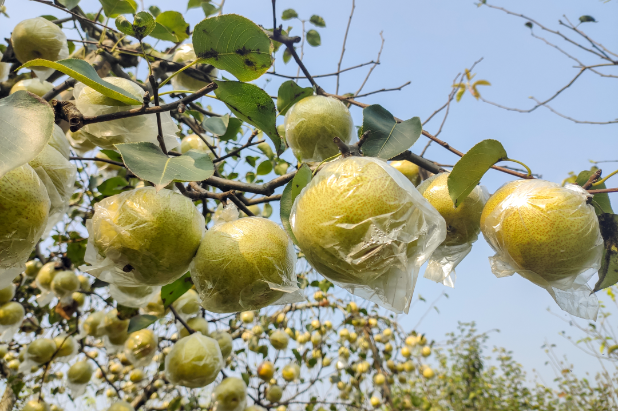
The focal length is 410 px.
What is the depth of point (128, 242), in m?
0.318
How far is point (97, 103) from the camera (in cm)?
36.9
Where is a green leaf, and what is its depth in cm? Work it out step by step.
Position in the image: (86, 77)
Edge pixels: (31, 60), (142, 102)
Size in the image = √((142 - 31)² + (102 - 60)²) = 119 px
True size ≈ 8.2 cm
Depth = focal length × true size / size in the image = 410 × 8.2 / 119 = 28.3 cm
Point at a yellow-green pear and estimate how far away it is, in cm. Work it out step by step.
Position in the image: (542, 229)
Edge pixels: (484, 207), (601, 251)
Size in the image = √((601 - 484)² + (251 - 207)²) = 125 px
True size ≈ 9.9 cm
Depth = focal length × true size / size in the image = 410 × 9.9 / 125 = 32.5 cm
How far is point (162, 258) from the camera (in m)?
0.330
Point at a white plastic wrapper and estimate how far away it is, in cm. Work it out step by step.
Position in the image: (366, 229)
Edge pixels: (316, 175), (416, 279)
Size in the image = √((416 - 316)² + (279 - 175)²) = 144 px
True size ≈ 10.2 cm
Depth = focal length × true size / size in the image = 410 × 10.2 / 144 = 29.0 cm
